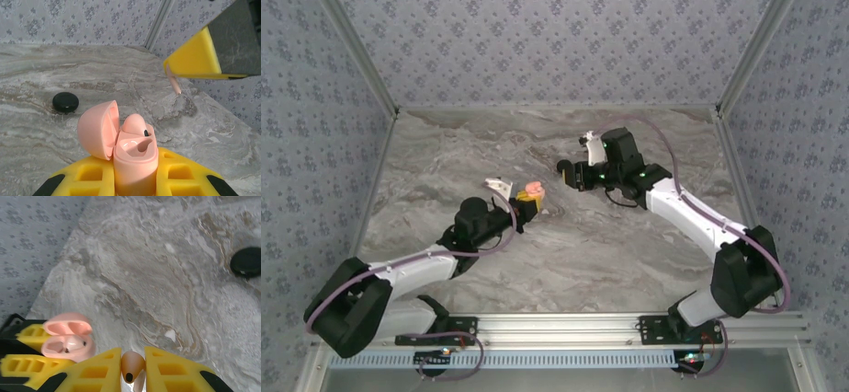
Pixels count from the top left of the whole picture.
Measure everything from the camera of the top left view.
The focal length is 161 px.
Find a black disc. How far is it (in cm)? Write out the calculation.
Pixel: (65, 102)
Opposite edges: (52, 102), (78, 102)
Size in the image = 78 - 52 = 26 px
True size ≈ 4.9 cm
Distance from the camera = focal length · true size / size in the image = 161 · 4.9 / 26 = 30.3 cm
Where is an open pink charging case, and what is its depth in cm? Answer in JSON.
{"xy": [134, 159], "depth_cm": 6.5}
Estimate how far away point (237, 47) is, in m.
0.113
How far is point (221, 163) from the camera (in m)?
0.364
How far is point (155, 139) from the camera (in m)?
0.083
